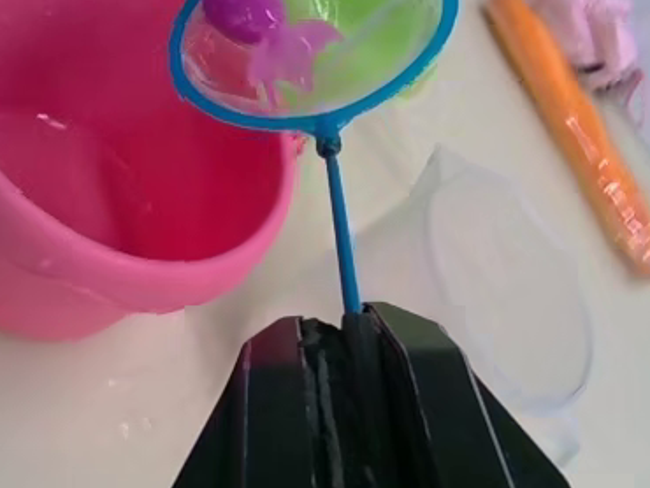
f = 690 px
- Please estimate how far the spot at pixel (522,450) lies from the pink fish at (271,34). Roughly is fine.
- roughly 149 millimeters
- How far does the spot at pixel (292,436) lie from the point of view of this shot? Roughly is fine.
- roughly 63 millimeters
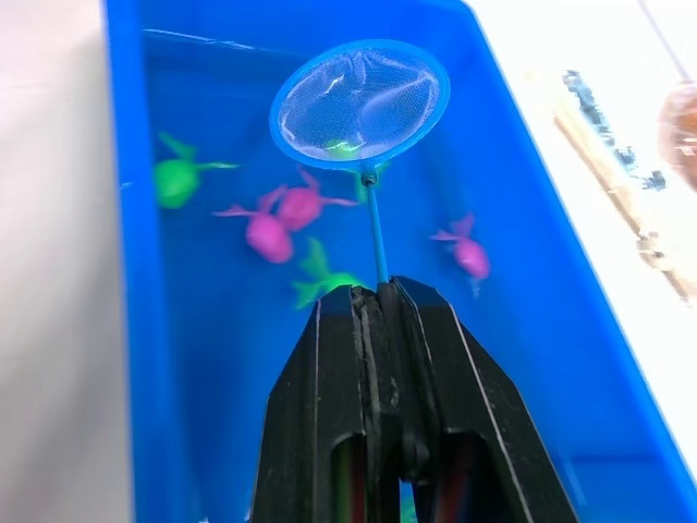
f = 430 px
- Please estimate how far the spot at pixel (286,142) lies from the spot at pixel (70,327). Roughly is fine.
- roughly 111 millimeters
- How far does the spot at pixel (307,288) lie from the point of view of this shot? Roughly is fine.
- roughly 192 millimeters
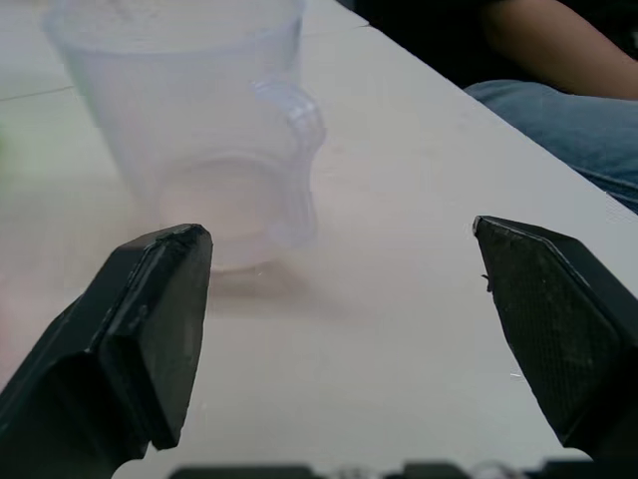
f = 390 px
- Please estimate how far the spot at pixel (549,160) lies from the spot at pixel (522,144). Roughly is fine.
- roughly 22 millimeters
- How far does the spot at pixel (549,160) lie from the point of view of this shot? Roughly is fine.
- roughly 253 millimeters
